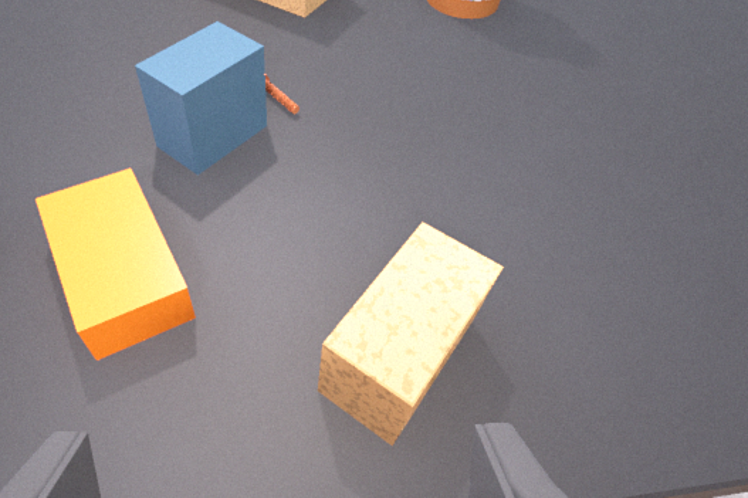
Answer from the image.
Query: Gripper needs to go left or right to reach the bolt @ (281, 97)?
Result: Left!
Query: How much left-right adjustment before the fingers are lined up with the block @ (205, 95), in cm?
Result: Probably 5.2 cm to the left.
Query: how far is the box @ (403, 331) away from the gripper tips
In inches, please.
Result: It's 3.7 in.
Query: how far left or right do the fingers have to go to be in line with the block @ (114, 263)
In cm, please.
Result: Approximately 8.3 cm to the left.
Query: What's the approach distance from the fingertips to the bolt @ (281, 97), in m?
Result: Around 0.260 m to go.
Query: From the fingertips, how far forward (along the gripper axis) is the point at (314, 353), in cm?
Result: 12.0 cm or so.
